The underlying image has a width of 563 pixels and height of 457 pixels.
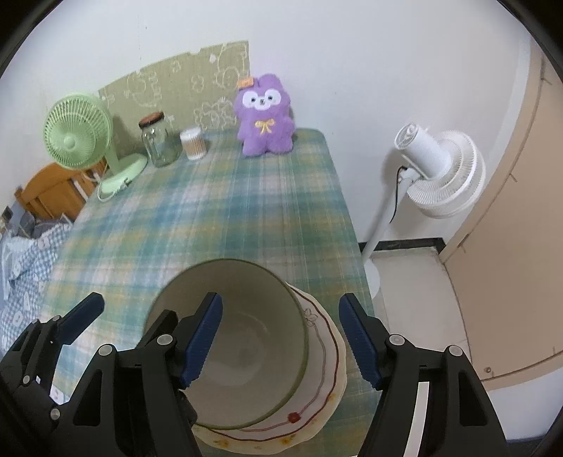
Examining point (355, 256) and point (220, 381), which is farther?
point (355, 256)

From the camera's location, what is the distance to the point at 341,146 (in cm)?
63.4

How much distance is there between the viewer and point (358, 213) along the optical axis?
35.32 inches

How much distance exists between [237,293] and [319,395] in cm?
12.7

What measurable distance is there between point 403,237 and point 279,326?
1179mm

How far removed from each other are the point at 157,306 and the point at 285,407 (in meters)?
0.15

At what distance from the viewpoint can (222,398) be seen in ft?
0.40

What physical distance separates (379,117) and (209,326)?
703mm

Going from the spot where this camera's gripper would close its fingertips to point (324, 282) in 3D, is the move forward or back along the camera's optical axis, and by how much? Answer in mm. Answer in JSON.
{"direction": "forward", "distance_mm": 163}

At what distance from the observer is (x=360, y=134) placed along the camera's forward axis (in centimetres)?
59.7

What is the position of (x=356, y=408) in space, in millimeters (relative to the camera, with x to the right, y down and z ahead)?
(91, 199, 189)

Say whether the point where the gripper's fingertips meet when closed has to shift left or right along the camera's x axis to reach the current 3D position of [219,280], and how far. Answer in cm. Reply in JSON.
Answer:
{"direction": "left", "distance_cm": 4.8}

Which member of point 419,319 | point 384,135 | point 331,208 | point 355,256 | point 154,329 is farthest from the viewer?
point 419,319

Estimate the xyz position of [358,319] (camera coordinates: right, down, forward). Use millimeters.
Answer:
(35, 36, 90)

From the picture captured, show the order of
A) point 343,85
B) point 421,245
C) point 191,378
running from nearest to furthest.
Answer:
point 191,378 < point 343,85 < point 421,245

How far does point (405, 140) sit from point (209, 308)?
0.58m

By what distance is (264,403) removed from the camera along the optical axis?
10.8 centimetres

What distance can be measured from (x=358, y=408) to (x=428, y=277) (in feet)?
3.79

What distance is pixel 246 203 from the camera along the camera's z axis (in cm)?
39.4

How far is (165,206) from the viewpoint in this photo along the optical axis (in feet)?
1.33

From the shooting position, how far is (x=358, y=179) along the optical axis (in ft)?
2.44

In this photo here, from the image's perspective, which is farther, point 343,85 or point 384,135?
point 384,135

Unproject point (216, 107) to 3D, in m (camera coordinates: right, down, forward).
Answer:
(-0.180, -0.381, 0.515)

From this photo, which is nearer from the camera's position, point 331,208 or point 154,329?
point 154,329

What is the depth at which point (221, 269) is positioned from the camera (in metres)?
0.16

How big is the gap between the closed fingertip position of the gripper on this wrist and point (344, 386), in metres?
0.13

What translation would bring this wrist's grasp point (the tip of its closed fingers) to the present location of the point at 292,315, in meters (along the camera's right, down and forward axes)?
(0.007, 0.012, 0.007)
